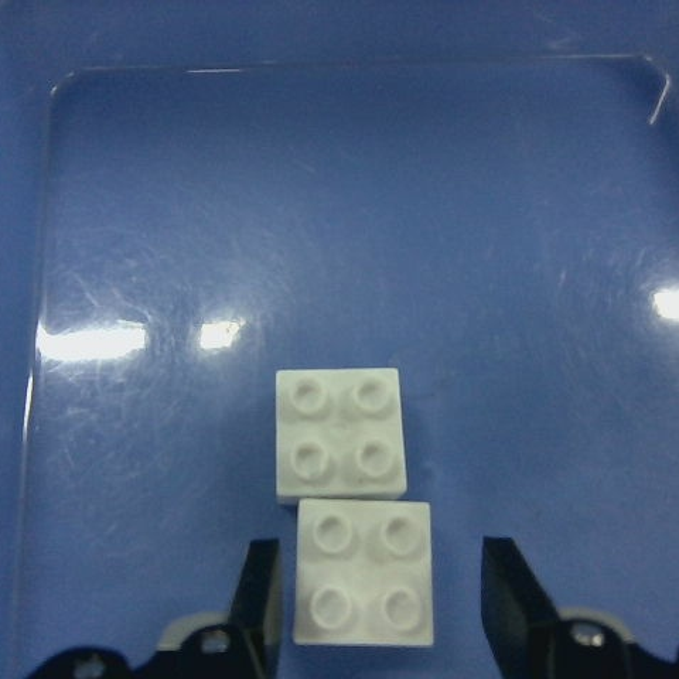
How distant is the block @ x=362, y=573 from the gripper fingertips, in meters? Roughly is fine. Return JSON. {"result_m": 0.01}
